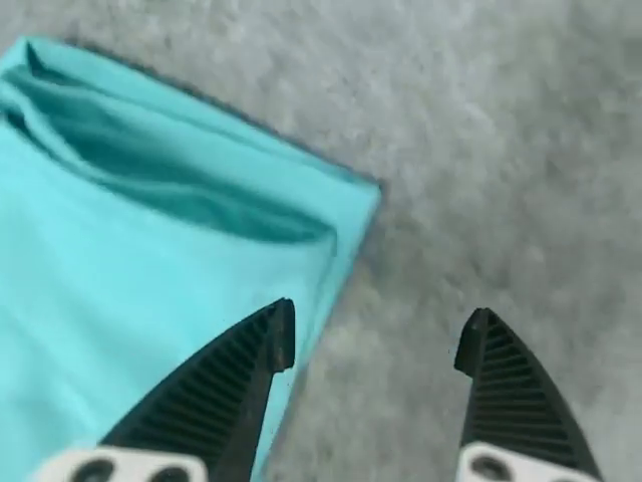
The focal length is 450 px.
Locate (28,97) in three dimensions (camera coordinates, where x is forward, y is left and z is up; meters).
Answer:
(0.129, 0.086, 0.041)

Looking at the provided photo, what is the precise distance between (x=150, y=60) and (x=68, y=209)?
5.2 cm

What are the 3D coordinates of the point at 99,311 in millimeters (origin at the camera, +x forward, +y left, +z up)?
(152, 77, -23)

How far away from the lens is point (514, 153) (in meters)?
0.150

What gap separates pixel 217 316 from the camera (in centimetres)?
15.7

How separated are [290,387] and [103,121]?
10.9 cm

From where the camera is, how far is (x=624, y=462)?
197mm

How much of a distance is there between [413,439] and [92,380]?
0.122m

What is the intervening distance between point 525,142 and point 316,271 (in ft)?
0.267

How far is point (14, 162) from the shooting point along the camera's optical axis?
0.135 metres

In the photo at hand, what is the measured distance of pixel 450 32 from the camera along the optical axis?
0.137 metres

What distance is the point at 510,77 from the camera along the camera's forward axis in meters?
0.142

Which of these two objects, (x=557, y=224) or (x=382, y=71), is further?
(x=557, y=224)

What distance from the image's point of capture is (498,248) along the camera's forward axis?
159 mm

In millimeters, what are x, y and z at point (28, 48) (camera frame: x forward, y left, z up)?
(125, 84, 54)

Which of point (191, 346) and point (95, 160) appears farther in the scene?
point (191, 346)

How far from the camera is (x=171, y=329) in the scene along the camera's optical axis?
0.156 metres

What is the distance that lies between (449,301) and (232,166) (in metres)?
0.090

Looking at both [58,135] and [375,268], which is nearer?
[58,135]

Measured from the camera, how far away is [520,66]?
14.2cm

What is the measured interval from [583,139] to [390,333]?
0.305ft
